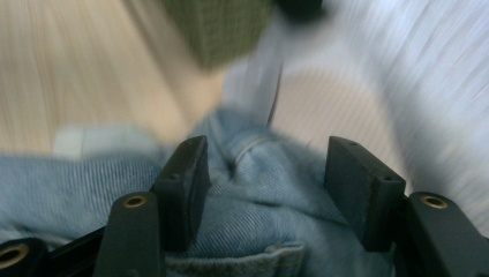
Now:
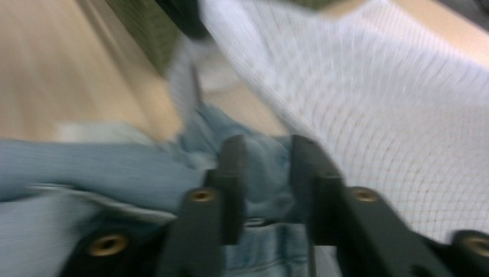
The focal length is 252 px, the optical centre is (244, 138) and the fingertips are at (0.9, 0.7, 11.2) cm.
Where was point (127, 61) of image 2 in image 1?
[167, 54]
